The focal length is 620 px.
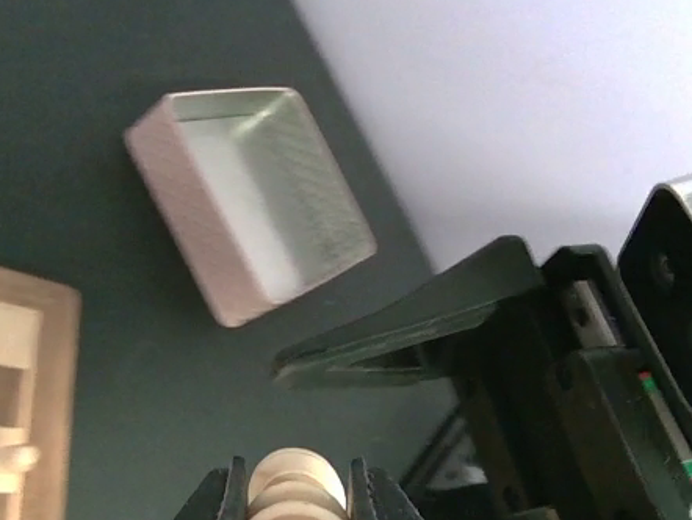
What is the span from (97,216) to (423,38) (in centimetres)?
49.5

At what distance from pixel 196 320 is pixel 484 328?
0.28 metres

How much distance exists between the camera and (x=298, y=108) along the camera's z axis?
0.57 meters

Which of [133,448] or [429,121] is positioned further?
[429,121]

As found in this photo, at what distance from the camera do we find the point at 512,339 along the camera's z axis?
0.661 feet

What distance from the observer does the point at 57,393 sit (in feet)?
1.01

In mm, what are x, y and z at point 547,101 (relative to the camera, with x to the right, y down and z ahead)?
(223, -176, 710)

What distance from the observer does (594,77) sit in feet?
2.25

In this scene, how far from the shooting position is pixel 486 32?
721 mm

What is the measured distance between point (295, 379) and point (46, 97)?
334mm

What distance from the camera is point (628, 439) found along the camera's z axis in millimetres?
157

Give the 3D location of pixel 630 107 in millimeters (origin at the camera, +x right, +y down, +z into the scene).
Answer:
(298, -160, 676)

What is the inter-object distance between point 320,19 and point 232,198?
1.269 ft

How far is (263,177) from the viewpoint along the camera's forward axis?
0.58 metres

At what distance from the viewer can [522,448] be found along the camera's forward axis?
19.9cm

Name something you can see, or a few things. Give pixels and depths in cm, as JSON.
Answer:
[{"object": "pink tray", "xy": [185, 221], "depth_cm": 44.4}]

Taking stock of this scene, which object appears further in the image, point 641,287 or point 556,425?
point 556,425

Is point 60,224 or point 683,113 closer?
point 60,224
